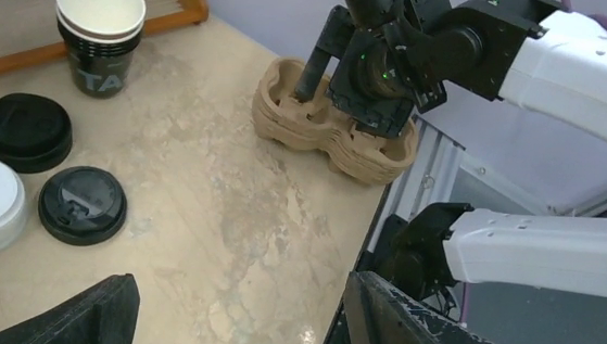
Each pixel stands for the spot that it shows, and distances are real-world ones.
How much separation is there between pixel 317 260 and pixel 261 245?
0.074 m

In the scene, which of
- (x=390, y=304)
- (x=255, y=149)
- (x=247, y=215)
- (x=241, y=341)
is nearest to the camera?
(x=390, y=304)

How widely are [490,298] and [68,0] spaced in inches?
24.66

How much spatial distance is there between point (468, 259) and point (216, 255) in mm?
268

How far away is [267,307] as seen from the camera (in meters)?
0.521

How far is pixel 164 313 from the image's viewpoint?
472 mm

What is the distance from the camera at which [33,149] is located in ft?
1.538

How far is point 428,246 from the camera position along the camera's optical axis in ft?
1.550

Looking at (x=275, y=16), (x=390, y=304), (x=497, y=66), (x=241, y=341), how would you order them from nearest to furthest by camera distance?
(x=390, y=304), (x=497, y=66), (x=241, y=341), (x=275, y=16)

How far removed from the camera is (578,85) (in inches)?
12.65

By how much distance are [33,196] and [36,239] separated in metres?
0.049

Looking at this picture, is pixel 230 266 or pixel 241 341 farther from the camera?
pixel 230 266

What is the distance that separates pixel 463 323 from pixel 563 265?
232 mm

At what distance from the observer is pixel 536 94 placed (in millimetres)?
338

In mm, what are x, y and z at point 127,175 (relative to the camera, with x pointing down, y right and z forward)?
(4, -207, 533)

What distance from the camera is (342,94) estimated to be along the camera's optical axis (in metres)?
0.480

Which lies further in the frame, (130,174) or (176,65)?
(176,65)

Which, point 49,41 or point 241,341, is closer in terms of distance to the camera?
point 241,341

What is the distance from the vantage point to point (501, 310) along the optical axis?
640 millimetres

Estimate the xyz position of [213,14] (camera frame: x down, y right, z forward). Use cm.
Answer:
(-24.3, -14.1, 73.2)

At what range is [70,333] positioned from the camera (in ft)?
0.303

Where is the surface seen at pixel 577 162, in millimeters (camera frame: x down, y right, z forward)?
(-13, 395, 707)

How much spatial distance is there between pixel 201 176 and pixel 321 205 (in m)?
0.163
